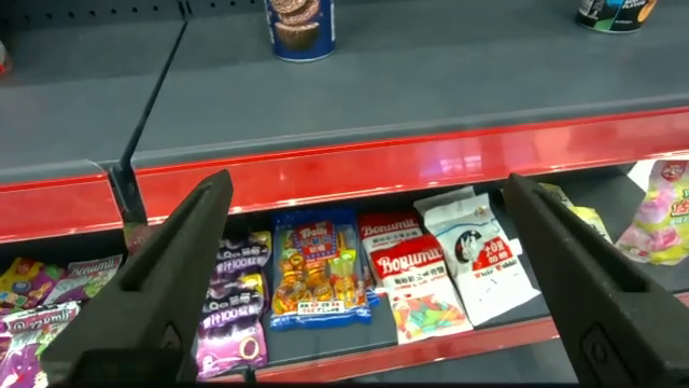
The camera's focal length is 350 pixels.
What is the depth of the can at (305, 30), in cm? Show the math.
Actual size ≈ 6.2 cm
Opposite edges: (269, 30), (334, 30)
Size in pixels = 334 - 269 = 65 px
Distance from the camera = focal length · actual size / size in pixels = 350 · 6.2 / 65 = 33.4 cm
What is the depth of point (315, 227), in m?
0.67
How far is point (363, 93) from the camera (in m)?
0.29
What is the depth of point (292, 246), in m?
0.64
